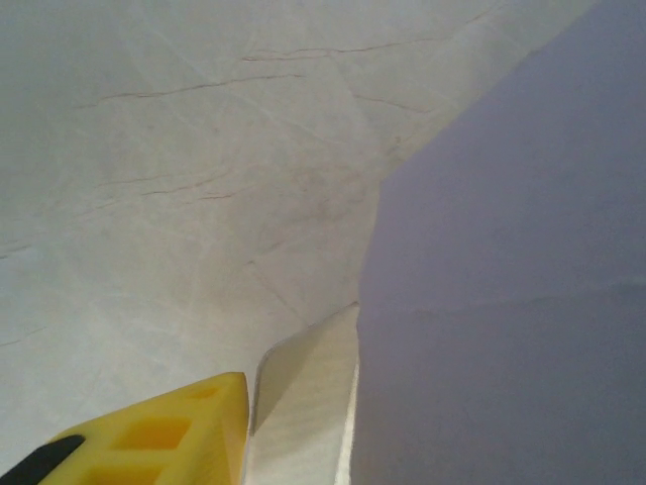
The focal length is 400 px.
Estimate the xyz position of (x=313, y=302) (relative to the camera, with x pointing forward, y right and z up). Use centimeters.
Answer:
(14.0, -0.1, -2.1)

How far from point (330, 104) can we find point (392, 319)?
0.08 m

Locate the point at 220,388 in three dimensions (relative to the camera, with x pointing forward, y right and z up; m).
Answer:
(0.081, -0.020, -0.030)

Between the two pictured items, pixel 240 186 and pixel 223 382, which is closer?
pixel 223 382

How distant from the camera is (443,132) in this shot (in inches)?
5.66

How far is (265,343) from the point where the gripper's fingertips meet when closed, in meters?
0.05

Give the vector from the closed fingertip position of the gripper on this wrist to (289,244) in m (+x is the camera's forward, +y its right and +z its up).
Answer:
(0.045, -0.011, 0.035)

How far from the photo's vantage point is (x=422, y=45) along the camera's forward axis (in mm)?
140

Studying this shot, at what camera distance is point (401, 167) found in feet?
0.47

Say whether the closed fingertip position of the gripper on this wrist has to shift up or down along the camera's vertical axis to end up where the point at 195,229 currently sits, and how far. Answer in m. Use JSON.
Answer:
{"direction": "up", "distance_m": 0.040}

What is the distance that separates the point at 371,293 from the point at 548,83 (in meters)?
0.10

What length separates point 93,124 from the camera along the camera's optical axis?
12.5 cm

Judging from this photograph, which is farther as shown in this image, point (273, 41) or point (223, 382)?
point (273, 41)

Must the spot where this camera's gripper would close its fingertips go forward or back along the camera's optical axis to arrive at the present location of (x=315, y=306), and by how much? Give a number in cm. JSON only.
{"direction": "forward", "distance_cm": 4.8}

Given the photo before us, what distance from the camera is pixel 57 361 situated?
0.421 ft

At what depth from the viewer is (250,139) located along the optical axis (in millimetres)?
133

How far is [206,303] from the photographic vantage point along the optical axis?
0.441 ft

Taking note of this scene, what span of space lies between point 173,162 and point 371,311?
0.270ft

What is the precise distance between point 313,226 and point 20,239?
0.09 meters

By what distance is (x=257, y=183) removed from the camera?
5.29 inches

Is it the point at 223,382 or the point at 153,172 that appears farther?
the point at 153,172

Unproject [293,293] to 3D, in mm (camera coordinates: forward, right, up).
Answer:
(139, -8, -17)

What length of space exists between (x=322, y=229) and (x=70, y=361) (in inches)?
3.71

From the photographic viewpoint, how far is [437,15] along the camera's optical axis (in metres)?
0.14
